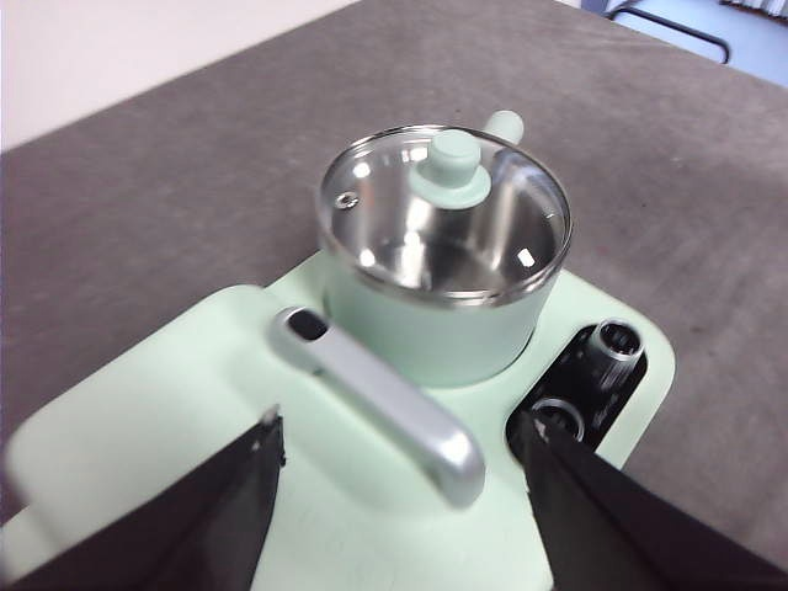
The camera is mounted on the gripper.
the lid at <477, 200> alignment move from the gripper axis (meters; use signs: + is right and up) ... 0.04, 0.01
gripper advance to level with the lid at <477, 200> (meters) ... 0.22
